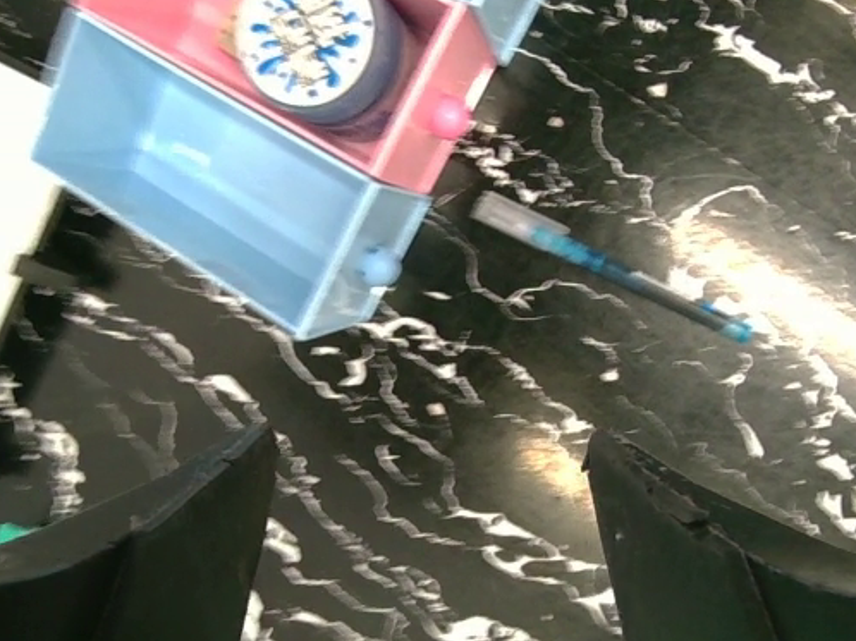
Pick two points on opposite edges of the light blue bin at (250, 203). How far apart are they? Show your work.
Actual span ~ 18.2 cm
Opposite edges: (49, 100), (389, 283)
Apparent span = sqrt((389 - 49)**2 + (283 - 100)**2) = 386 px
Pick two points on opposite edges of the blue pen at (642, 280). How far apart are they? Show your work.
Actual span ~ 14.4 cm
Opposite edges: (478, 203), (752, 332)
Apparent span = sqrt((752 - 478)**2 + (332 - 203)**2) = 303 px
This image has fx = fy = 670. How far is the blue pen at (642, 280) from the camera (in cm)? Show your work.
Depth = focal length * actual span / apparent span = 670 * 14.4 / 303 = 31.8 cm
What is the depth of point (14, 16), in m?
0.39
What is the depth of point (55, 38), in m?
0.39
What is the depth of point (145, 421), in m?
0.40
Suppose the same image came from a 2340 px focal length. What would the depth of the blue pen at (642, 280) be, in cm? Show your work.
Depth = focal length * actual span / apparent span = 2340 * 14.4 / 303 = 111.2 cm
